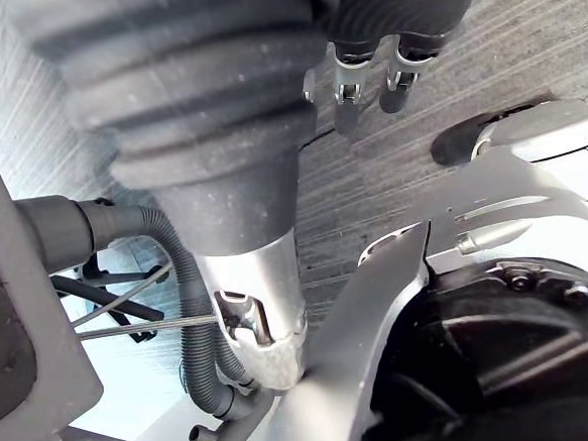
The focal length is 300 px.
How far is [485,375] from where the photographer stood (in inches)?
2.82

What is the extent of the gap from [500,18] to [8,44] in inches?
64.15

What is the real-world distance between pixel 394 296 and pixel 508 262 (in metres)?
0.040

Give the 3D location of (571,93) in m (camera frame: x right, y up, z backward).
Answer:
(0.419, 0.192, -0.476)

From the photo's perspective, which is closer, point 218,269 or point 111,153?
point 218,269

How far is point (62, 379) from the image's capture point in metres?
0.250

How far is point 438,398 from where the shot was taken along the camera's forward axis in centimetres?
7.0

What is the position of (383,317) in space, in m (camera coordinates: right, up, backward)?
(0.020, -0.022, -0.070)

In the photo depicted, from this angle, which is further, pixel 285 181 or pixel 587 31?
pixel 587 31

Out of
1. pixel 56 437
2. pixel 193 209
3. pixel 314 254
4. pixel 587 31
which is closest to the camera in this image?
pixel 193 209

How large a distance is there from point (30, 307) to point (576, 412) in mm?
325

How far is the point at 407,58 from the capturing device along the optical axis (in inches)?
5.74

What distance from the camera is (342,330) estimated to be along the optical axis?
7.2 cm

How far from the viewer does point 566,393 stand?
72 mm

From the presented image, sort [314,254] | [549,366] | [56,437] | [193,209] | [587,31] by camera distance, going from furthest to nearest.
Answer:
[314,254] → [587,31] → [56,437] → [549,366] → [193,209]

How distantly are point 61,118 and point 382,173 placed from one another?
1155mm

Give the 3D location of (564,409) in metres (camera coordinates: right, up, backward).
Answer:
(0.062, -0.043, -0.070)

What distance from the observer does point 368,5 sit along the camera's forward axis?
0.260 ft

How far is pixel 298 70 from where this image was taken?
0.041 meters

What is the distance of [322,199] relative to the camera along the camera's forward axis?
70.5 cm

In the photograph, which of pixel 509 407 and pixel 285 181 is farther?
pixel 509 407

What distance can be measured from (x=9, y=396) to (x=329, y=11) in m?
0.317
